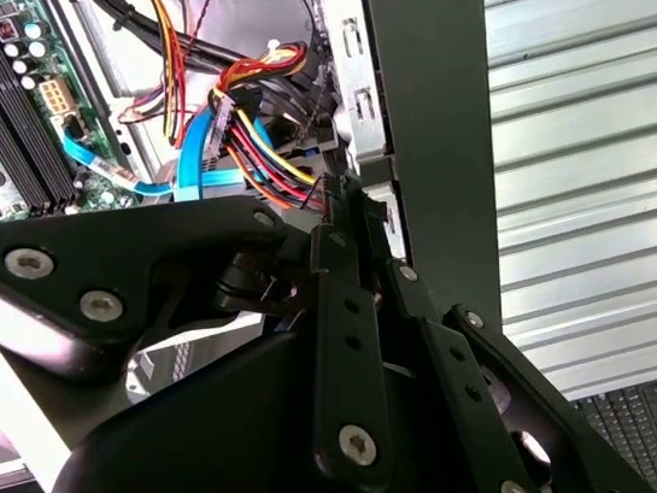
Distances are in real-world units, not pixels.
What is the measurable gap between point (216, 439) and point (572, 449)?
2.65 inches

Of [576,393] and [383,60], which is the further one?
[576,393]

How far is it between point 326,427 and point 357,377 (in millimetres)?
13

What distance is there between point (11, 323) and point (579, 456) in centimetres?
9.6

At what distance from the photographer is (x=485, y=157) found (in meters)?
0.176

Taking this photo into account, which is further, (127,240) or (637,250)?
(637,250)

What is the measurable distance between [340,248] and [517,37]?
0.281 metres

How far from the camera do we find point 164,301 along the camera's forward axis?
94mm

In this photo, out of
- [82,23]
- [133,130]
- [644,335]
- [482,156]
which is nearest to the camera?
[482,156]

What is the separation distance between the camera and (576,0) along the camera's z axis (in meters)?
0.318

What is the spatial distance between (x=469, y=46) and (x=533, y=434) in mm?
118

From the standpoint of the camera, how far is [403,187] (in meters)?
0.178

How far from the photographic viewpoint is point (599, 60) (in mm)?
341

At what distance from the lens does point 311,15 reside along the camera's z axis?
291mm

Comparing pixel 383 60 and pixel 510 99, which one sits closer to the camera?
pixel 383 60

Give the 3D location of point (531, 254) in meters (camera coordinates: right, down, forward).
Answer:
(0.177, 0.007, 0.420)

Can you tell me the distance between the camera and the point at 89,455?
0.179 ft

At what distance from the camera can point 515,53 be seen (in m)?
0.331

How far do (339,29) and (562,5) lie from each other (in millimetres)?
244

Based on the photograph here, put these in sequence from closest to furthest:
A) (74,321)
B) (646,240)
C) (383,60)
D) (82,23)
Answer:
(74,321) < (383,60) < (82,23) < (646,240)

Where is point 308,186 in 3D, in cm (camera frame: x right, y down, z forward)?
(-0.7, -2.1, 16.3)

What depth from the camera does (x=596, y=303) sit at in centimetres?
45.7

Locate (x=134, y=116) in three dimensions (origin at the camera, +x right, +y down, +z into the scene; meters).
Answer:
(-0.123, -0.082, 0.297)
